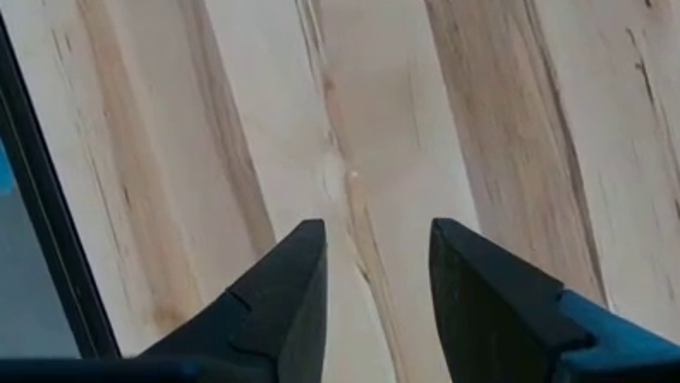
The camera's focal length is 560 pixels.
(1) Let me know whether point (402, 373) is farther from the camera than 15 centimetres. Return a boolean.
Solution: True
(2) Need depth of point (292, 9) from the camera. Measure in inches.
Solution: 9 inches.
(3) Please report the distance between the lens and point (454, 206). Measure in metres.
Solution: 0.24 metres.
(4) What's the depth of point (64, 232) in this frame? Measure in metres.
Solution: 0.27 metres.
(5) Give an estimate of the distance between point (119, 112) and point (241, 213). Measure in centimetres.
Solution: 7 centimetres.
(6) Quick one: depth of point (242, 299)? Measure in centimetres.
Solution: 7 centimetres.
